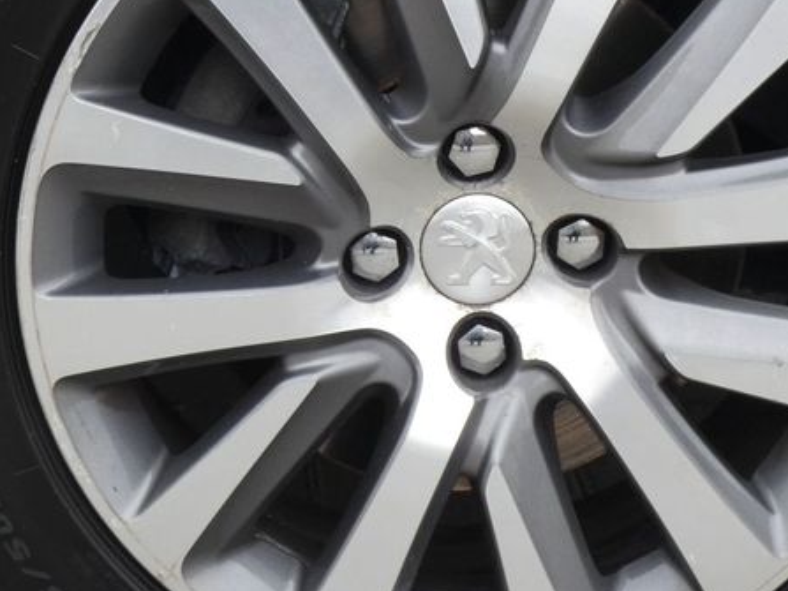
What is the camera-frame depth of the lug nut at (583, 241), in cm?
131.3
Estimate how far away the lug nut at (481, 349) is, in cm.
132.2
